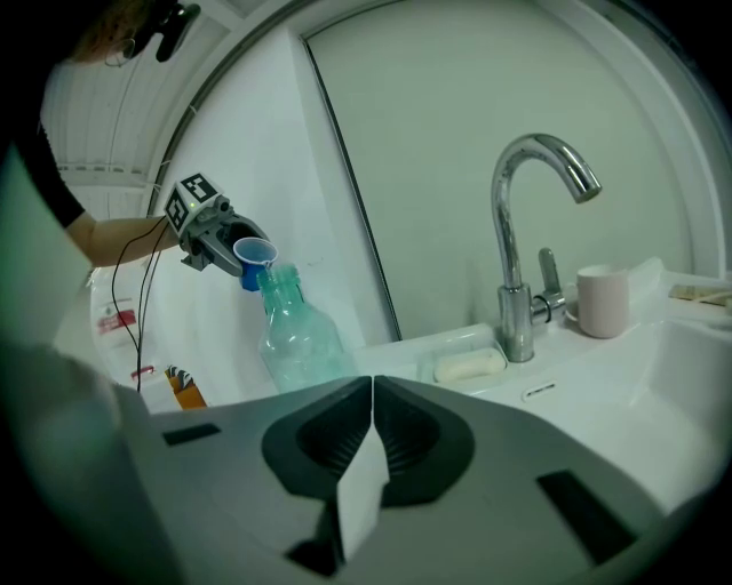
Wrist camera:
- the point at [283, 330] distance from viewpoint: 8.8 in
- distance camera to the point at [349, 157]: 17.0 in
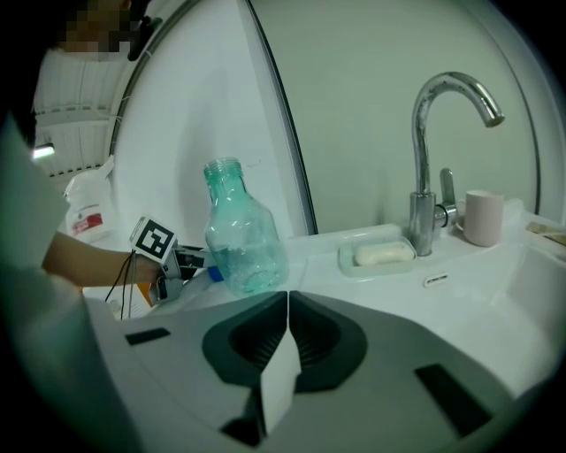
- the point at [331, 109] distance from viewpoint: 12.4 in
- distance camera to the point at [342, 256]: 9.1 in
